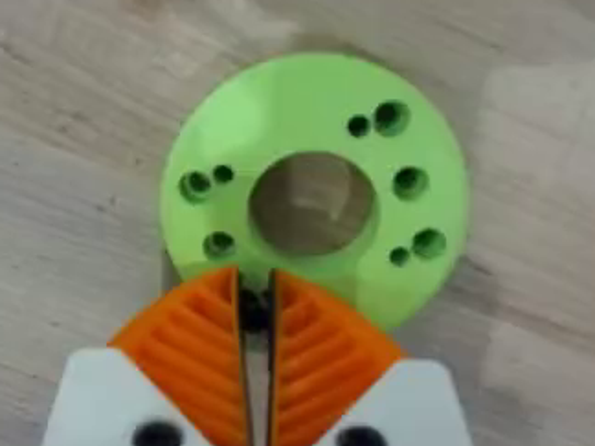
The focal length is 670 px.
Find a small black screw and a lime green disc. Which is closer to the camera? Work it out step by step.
Small black screw: at (158, 434), depth ≈ 14.5 cm
Lime green disc: at (314, 101), depth ≈ 18.4 cm
Depths: 14.5 < 18.4
Closer: small black screw
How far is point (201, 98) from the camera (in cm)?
20.4
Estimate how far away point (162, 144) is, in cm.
20.9
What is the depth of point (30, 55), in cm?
20.2
